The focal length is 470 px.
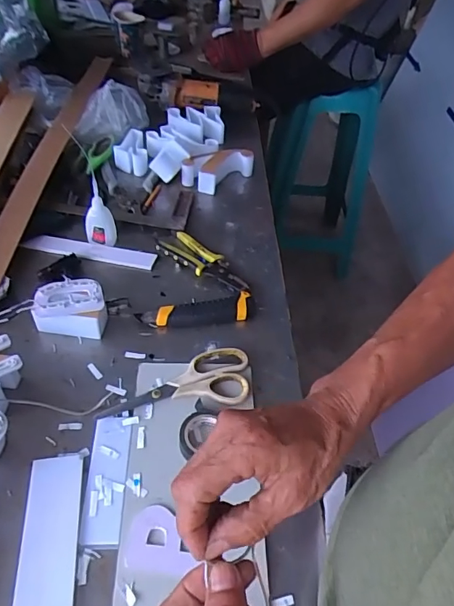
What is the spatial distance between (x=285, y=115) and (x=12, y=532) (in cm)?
130.0

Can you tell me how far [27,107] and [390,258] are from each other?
1.522 meters

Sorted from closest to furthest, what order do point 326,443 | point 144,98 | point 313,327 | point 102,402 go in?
point 326,443 → point 102,402 → point 144,98 → point 313,327

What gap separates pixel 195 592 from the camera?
0.283 metres

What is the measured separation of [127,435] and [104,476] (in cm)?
4.9

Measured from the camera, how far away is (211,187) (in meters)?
0.840

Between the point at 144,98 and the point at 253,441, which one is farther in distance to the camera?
the point at 144,98

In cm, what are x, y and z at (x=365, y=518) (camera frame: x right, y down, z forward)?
(8.6, 13.4, 29.0)

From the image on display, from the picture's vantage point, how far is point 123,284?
26.75 inches

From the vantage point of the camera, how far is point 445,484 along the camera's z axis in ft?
0.833

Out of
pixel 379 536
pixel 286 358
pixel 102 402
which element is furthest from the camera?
pixel 286 358

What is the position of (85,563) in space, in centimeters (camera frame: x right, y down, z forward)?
(-13.1, 24.0, 43.5)

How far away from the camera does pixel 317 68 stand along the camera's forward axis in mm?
1230

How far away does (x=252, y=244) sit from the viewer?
0.762m

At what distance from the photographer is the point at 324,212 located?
1975 millimetres

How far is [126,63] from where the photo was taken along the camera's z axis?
3.691 ft

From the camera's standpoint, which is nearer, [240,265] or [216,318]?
[216,318]

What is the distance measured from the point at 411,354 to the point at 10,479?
412 mm

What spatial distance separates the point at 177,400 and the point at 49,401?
15.1 cm

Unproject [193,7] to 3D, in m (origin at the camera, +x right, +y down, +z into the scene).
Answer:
(-0.093, -0.840, 1.334)

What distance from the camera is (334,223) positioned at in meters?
2.016

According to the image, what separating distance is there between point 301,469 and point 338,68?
51.02 inches

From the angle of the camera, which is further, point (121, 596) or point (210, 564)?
point (121, 596)
